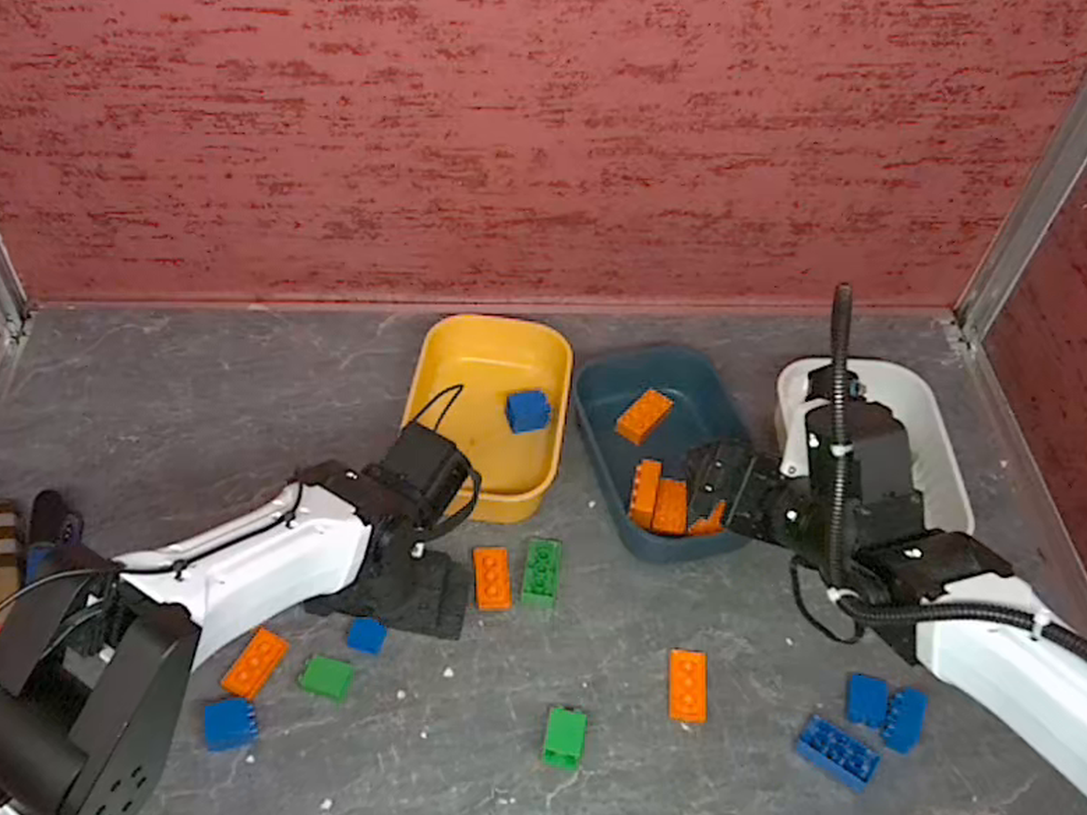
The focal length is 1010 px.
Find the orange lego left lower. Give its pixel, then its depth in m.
(257, 663), 0.939 m
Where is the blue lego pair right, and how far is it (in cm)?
(899, 715), 89.7 cm
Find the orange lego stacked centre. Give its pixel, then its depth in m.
(648, 472), 1.048 m
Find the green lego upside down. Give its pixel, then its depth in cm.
(544, 557), 100.3 cm
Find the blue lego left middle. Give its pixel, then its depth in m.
(229, 723), 0.889 m
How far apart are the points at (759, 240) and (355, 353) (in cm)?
49.7
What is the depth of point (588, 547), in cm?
102.5
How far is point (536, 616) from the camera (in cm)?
98.0
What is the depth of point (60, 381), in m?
1.171
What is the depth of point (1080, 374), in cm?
108.6
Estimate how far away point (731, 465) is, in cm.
80.0
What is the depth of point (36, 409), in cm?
114.6
